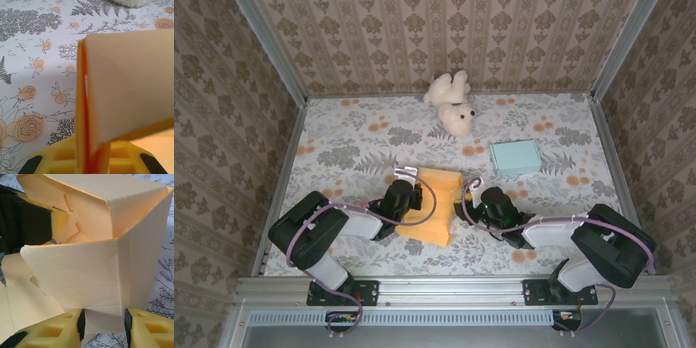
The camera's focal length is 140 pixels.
How far off is the paper box at (106, 257) from whoever took this picture? Report lengths in centimeters. Roughly is fine.
6
Measure how far the paper box at (106, 257) sits above or below the gripper's centerline in the wrist view. Report lengths in centimeters. Roughly is fine. Use signs: + is down.
-5
